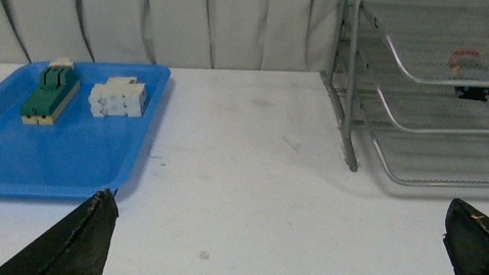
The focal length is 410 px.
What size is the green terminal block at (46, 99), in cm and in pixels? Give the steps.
Physical span ≈ 11.7 cm
Opposite edges: (29, 124), (72, 64)
Span in pixels = √((72 - 29)² + (124 - 64)²) = 74 px
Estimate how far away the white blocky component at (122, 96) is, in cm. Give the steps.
Physical span ≈ 8.1 cm
Opposite edges: (89, 97), (145, 96)
Span in pixels = √((145 - 89)² + (97 - 96)²) = 56 px
Distance from the camera = focal length × physical span / span in pixels = 410 × 8.1 / 56 = 59.3 cm
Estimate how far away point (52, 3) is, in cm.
68.0
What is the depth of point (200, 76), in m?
0.731
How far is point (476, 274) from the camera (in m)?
0.086
